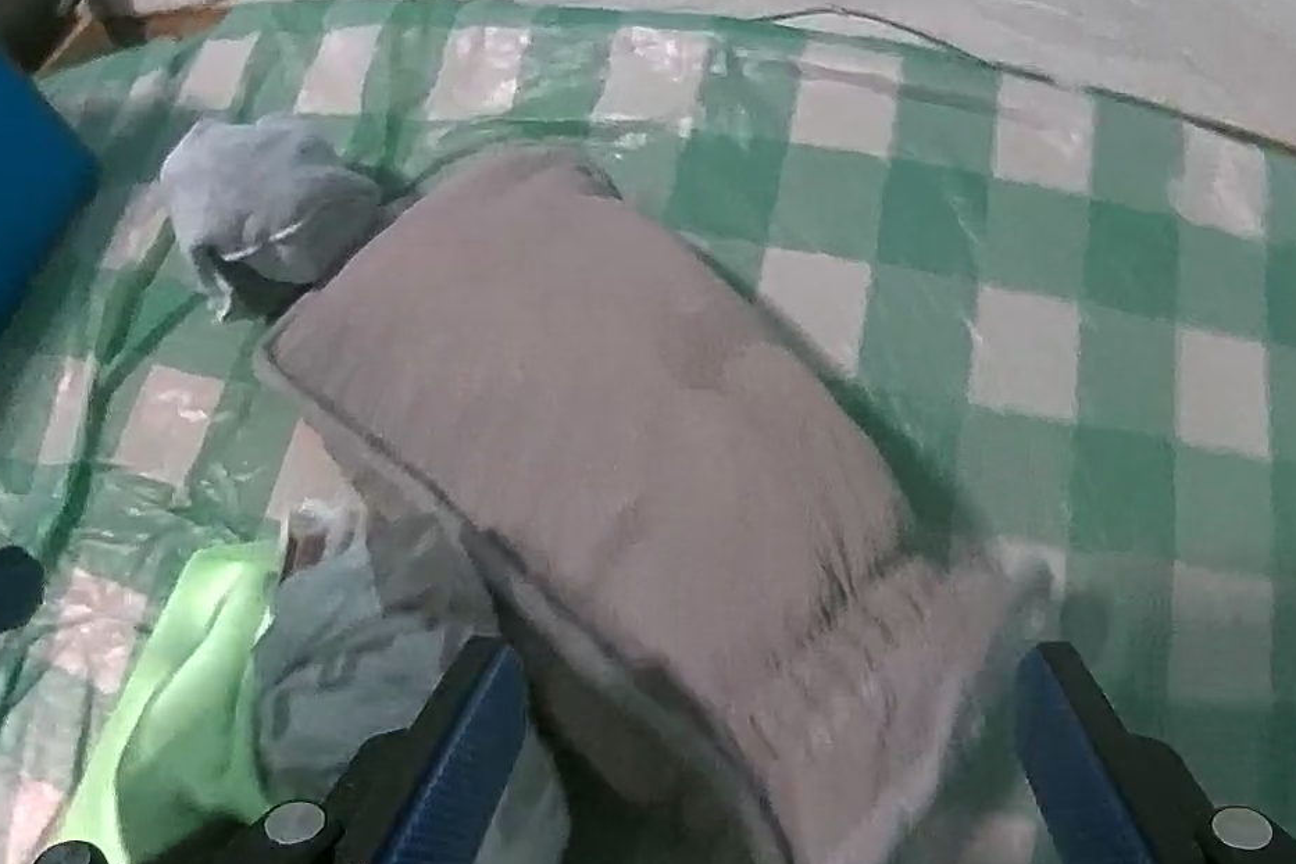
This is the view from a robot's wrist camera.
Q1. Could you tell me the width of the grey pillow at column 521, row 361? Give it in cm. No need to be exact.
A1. 7

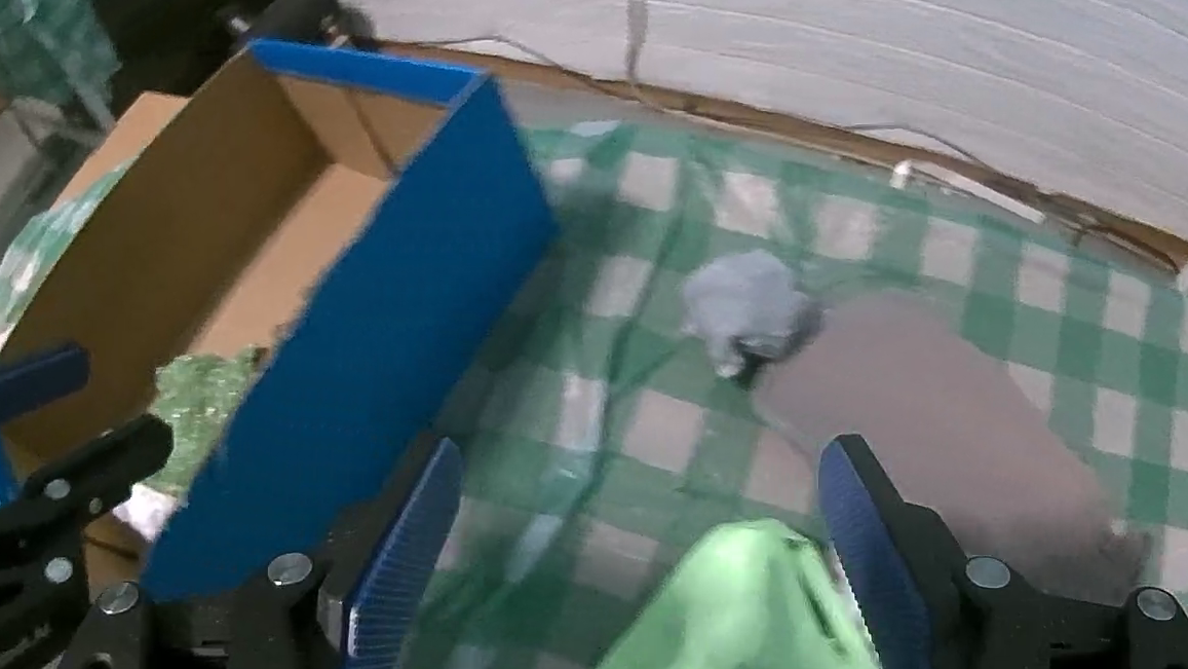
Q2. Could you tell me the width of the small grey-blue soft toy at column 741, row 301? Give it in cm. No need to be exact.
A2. 5

